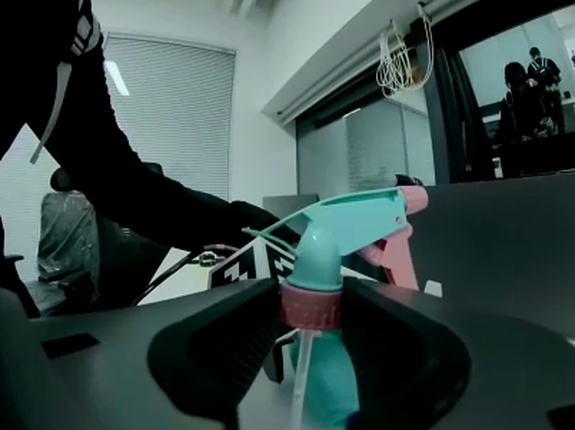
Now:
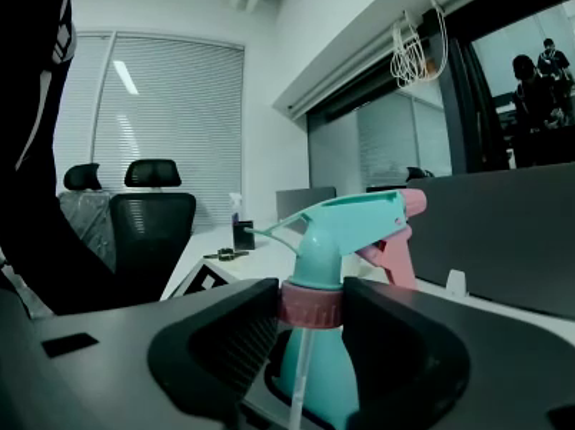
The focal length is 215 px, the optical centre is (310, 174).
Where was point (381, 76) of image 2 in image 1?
[369, 84]
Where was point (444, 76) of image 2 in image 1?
[429, 85]
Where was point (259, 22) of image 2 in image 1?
[251, 27]
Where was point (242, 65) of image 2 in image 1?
[233, 69]
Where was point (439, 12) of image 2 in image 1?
[426, 21]
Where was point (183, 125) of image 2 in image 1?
[172, 127]
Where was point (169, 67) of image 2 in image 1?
[160, 70]
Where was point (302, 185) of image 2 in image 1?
[290, 191]
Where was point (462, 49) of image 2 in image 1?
[448, 58]
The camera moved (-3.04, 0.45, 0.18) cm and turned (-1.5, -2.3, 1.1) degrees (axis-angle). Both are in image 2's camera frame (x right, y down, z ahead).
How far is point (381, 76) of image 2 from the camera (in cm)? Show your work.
Same point in image 1: (369, 84)
Lens distortion: too large to triangulate
Estimated depth ≈ 132.0 cm
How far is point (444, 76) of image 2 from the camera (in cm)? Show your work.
Same point in image 1: (429, 85)
Lens distortion: too large to triangulate
Estimated depth ≈ 73.8 cm
